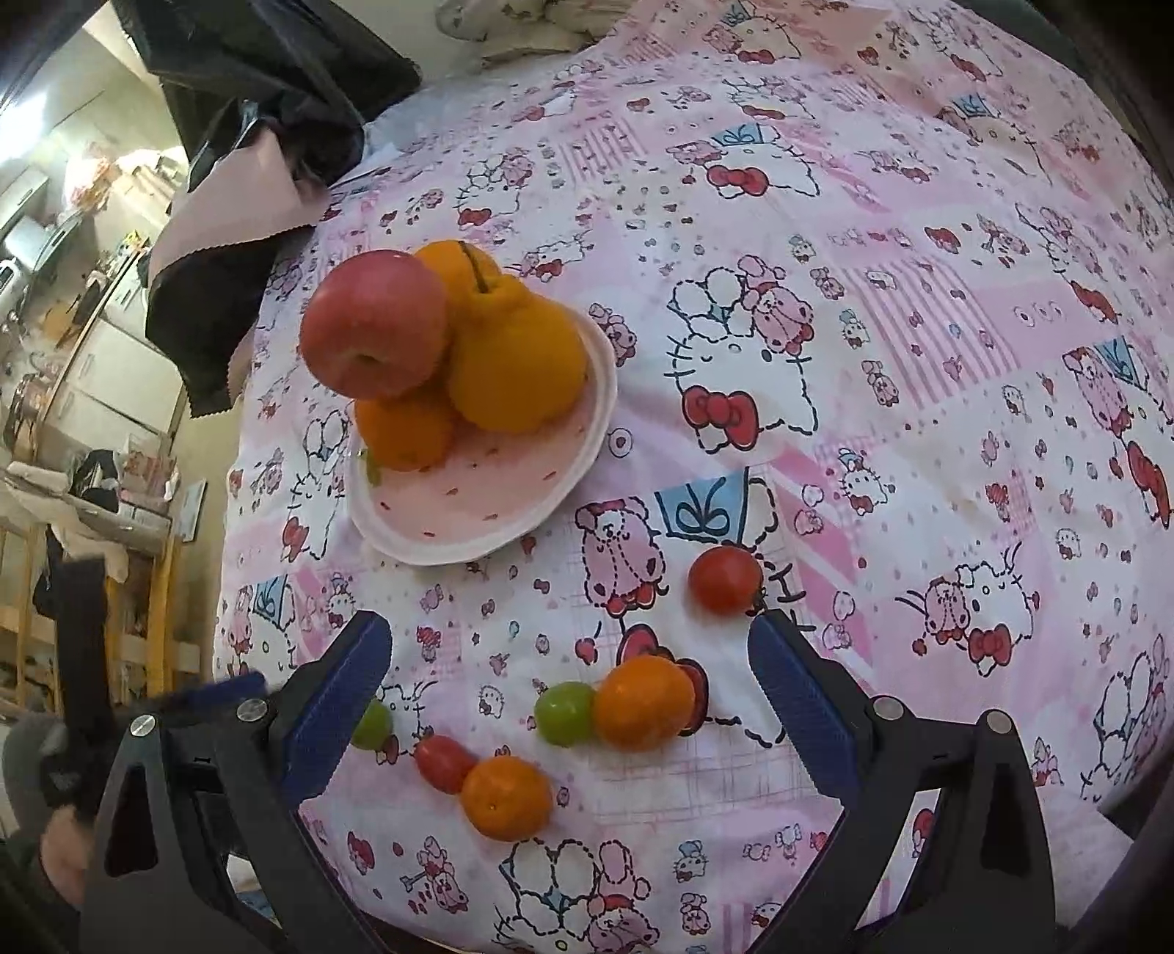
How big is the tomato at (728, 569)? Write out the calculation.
Actual size ≈ 3.1 cm
Edge pixels: (712, 611), (738, 546)
Size in the image = sqrt((738 - 712)^2 + (611 - 546)^2) = 70 px
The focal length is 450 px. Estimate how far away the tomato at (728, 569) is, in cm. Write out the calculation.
Distance from the camera = focal length * actual size / size in the image = 450 * 3.1 / 70 = 19.9 cm
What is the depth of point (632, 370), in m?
0.267
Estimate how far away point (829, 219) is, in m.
0.239
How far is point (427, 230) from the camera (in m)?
0.432
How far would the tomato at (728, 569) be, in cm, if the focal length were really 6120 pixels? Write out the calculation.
Distance from the camera = focal length * actual size / size in the image = 6120 * 3.1 / 70 = 271.0 cm
